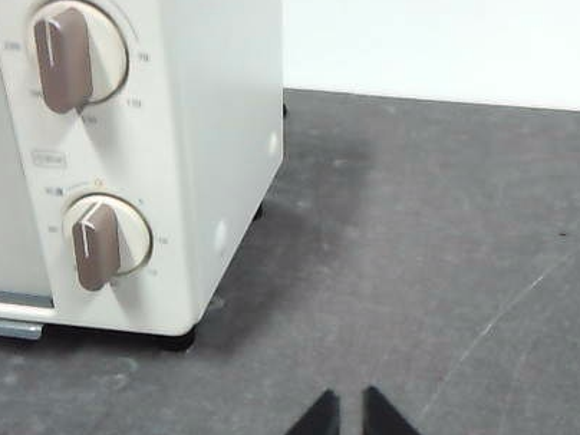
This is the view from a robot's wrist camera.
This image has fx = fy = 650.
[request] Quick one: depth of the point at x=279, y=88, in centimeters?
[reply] Around 43.6 centimeters.
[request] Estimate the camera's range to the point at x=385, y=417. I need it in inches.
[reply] The point at x=385, y=417 sits about 4.1 inches away.
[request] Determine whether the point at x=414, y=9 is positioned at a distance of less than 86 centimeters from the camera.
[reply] Yes.
